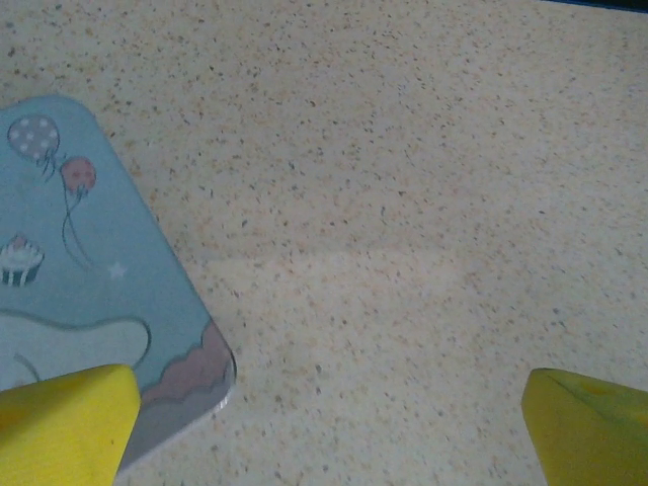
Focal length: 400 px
point <118, 199> depth (millimetres) = 140
distance camera to point <543, 60> (millimetres) = 315
viewer distance to point <76, 234> (millimetres) = 134
measured depth of point <458, 224> (millimetres) = 262
